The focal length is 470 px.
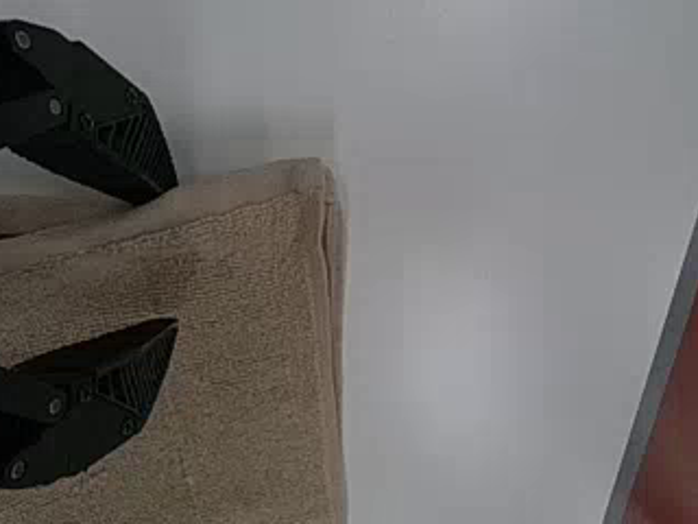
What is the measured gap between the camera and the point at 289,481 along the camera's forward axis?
0.833ft

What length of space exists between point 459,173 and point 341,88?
0.077 m

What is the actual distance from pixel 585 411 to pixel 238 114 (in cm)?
33.4

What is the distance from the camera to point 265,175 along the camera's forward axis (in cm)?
19.1

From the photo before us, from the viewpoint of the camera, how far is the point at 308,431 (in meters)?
0.248

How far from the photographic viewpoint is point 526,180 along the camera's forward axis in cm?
25.9

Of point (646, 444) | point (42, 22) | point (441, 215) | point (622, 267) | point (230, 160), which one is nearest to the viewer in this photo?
point (42, 22)

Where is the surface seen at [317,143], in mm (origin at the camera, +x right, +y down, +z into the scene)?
(-14, -52, 207)

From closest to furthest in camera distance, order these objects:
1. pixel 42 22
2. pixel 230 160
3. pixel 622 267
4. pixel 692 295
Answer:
1. pixel 42 22
2. pixel 230 160
3. pixel 622 267
4. pixel 692 295

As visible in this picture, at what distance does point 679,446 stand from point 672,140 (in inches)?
102.50

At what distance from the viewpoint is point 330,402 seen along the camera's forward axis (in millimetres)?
247

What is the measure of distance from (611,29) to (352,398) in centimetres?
24.1

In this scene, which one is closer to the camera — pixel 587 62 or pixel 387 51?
pixel 387 51

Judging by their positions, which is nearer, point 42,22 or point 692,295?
point 42,22

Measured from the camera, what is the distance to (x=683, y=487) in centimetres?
245.5

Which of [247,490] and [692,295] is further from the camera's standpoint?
[692,295]

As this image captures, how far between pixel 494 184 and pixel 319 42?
0.118m

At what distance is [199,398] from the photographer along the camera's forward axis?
0.223 meters

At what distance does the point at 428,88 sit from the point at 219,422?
18.8 cm

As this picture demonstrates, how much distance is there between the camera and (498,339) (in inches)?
11.64

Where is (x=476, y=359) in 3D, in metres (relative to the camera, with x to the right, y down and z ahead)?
(0.079, 0.060, 0.295)

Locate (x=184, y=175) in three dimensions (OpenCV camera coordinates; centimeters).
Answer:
(-6.7, -3.5, 19.0)

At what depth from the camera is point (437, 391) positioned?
0.956 feet
